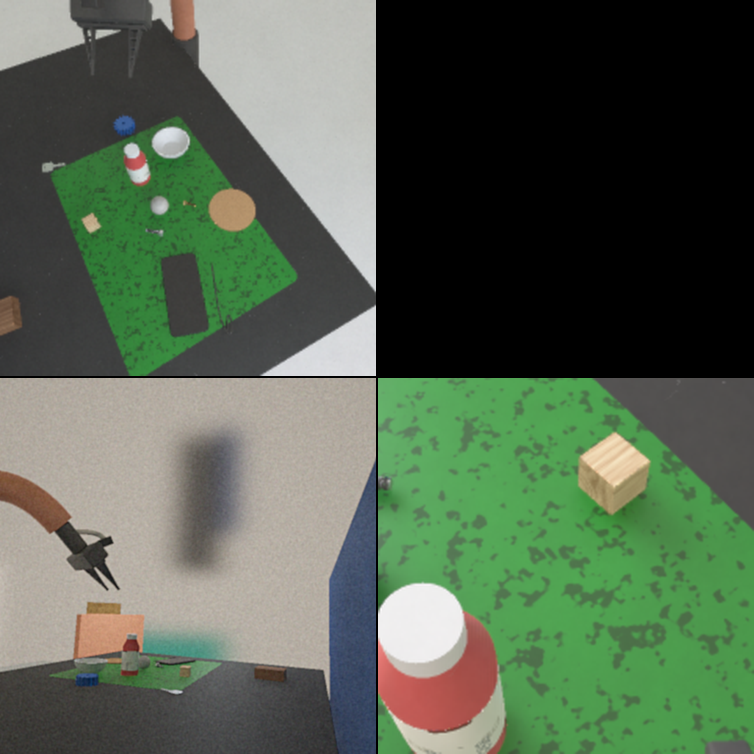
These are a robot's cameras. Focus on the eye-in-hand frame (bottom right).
[INFO] depth at the bottle at x=438, y=679: 10.2in.
[INFO] lens-to-block at x=612, y=473 distance: 15.4in.
[INFO] distant one of the spot at pixel x=448, y=409, the spot at pixel x=619, y=744: The spot at pixel x=448, y=409.
[INFO] the spot at pixel x=447, y=566 depth (from camera): 15.4in.
[INFO] the block at x=612, y=473 / the bottle at x=438, y=679 distance: 6.8in.
